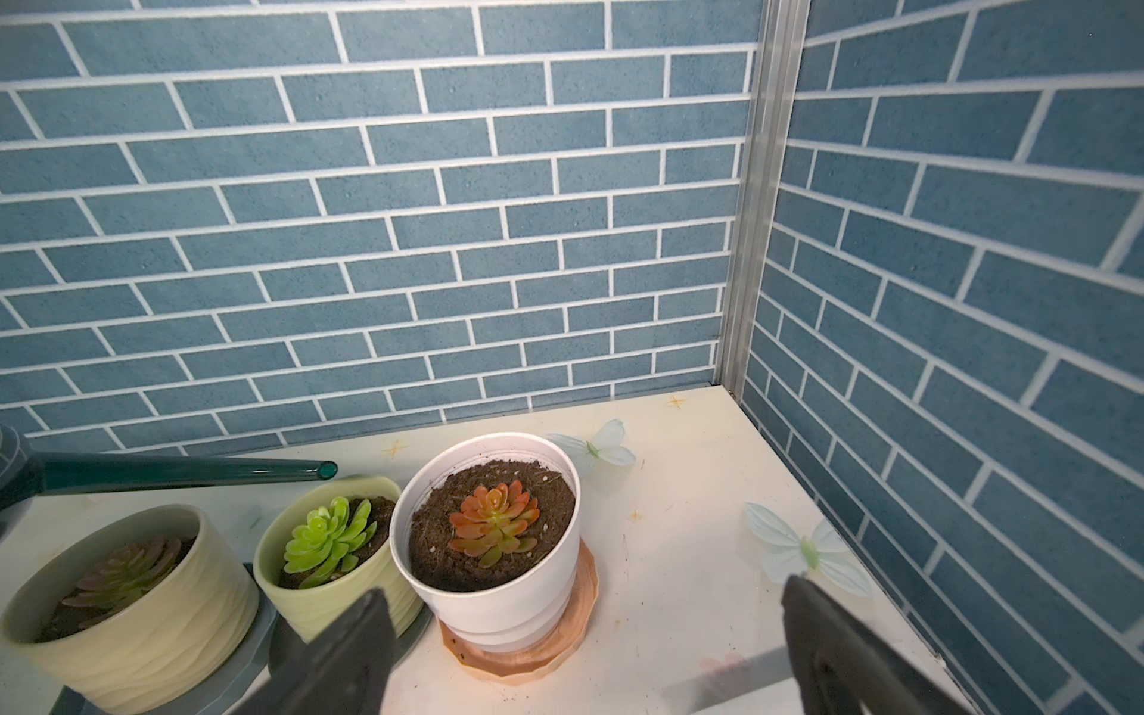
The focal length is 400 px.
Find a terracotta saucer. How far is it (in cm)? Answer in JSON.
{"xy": [514, 668], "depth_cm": 30.0}
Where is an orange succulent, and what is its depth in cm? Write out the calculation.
Pixel: (498, 512)
Opposite edges: (455, 530), (536, 519)
Size in the image = √((536 - 455)² + (530 - 519)²) = 82 px
Real size ≈ 5.6 cm
Distance = focal length × real size / size in the image = 400 × 5.6 / 82 = 27.3 cm
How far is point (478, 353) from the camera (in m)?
0.54
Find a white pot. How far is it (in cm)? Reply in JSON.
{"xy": [506, 616], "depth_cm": 25.1}
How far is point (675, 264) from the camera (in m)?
0.53
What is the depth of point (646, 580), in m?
0.36
